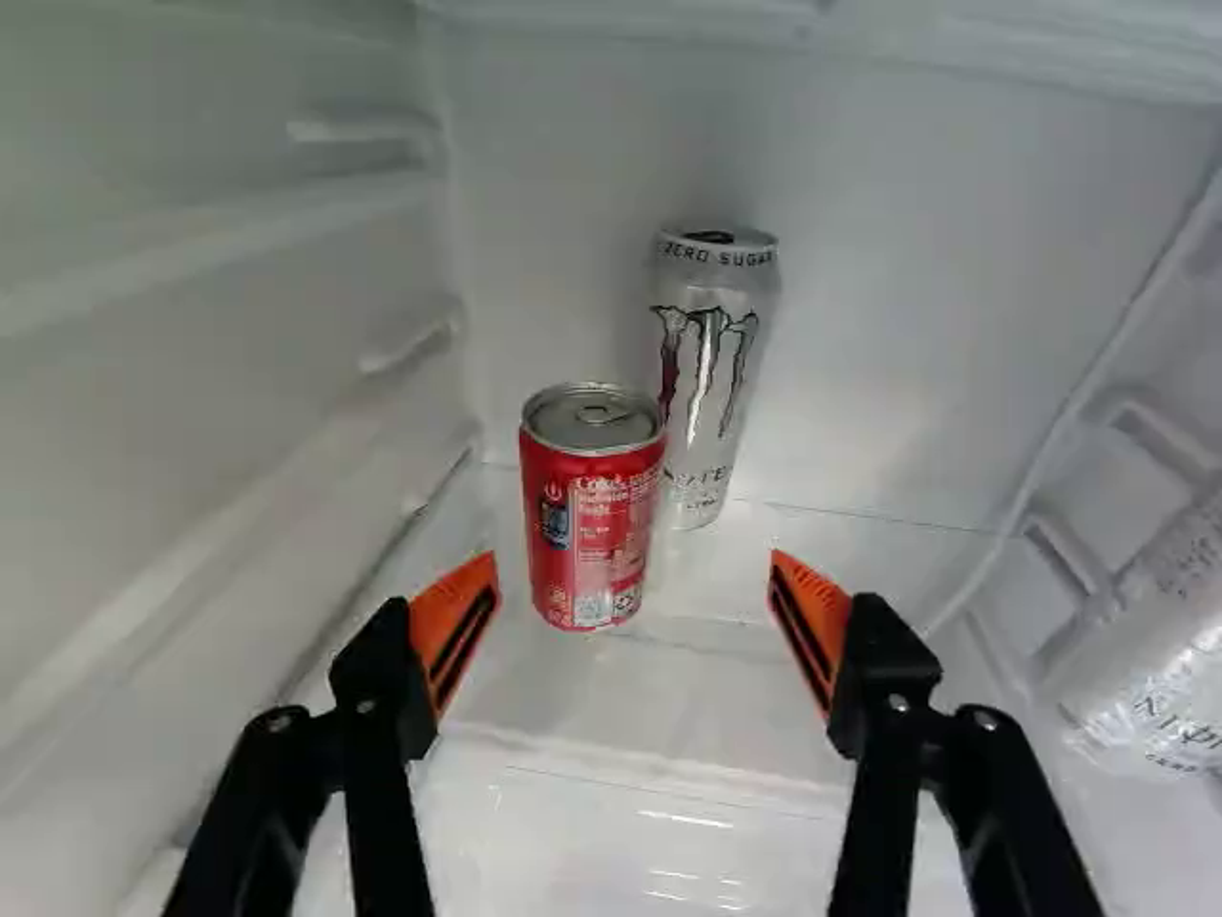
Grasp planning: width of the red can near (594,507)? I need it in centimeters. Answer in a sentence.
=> The red can near (594,507) measures 5.1 cm across.
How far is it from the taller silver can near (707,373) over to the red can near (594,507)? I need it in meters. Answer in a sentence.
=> A straight line from the taller silver can near (707,373) to the red can near (594,507) would be 0.085 m long.
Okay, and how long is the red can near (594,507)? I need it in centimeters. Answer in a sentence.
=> A ruler laid along the red can near (594,507) would read about 11.0 cm.
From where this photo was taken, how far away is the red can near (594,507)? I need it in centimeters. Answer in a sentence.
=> The red can near (594,507) appears at a camera distance of 16.4 cm.
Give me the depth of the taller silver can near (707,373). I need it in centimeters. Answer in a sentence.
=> Relative to the camera, the taller silver can near (707,373) sits at a depth of 20.4 cm.
